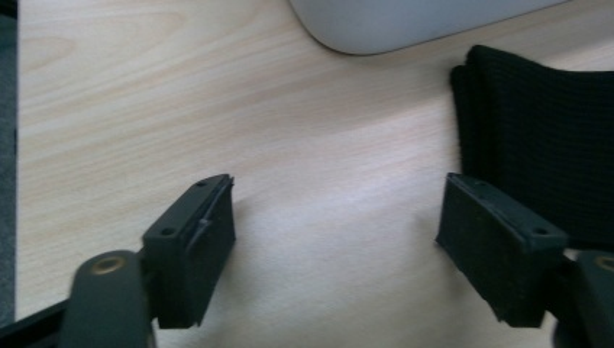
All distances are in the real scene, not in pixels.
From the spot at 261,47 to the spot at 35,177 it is 10.0 cm.
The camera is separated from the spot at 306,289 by 9.9 cm.
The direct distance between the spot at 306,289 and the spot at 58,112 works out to 11.7 cm.
